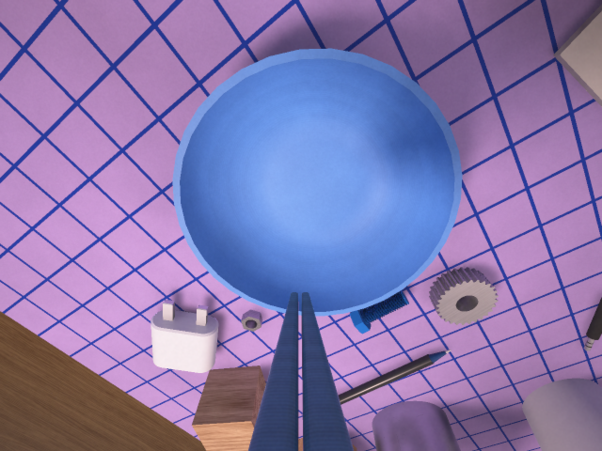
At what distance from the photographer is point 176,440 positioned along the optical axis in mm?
1738

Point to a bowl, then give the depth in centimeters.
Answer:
[317,181], 15.6 centimeters

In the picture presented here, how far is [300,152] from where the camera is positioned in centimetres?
14.9

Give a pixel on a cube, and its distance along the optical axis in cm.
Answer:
(229, 408), 20.7 cm

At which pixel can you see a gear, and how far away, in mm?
(459, 287), 176 mm

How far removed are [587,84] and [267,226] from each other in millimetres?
166

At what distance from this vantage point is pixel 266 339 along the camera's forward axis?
219mm

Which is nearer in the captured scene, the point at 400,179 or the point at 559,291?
the point at 400,179

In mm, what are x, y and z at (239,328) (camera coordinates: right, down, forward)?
(-45, 75, 214)

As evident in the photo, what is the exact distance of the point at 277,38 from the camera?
0.129m

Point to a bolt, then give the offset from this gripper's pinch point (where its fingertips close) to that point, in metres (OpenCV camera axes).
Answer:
(377,311), offset (0.050, 0.029, 0.098)

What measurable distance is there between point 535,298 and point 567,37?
153mm

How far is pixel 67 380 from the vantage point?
1.486 meters

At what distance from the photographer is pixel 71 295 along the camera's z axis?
203mm

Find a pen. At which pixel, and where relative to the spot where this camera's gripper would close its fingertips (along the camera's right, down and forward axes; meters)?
(391, 376), offset (0.071, 0.091, 0.136)

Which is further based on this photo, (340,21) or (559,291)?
(559,291)

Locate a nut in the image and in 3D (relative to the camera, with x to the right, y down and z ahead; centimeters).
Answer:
[251,323], at (-3.5, 7.0, 20.8)

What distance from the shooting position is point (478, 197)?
163 millimetres

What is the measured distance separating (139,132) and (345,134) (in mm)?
105

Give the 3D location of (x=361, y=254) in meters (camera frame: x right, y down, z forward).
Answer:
(0.035, 0.016, 0.167)

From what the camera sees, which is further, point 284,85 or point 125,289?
point 125,289

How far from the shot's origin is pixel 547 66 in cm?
13.2

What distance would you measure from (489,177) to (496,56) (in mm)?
58
